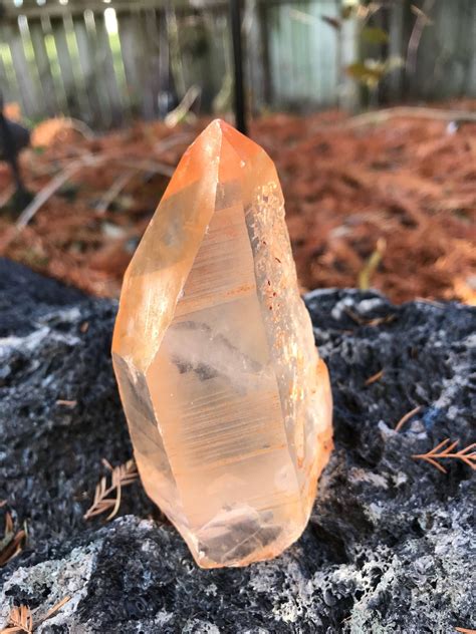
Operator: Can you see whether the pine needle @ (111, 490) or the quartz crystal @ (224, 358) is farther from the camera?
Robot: The pine needle
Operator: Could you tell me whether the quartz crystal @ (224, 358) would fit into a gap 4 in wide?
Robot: Yes
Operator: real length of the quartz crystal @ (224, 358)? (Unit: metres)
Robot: About 0.11 m
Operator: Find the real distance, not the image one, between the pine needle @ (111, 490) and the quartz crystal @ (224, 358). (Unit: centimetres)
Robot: About 6 cm
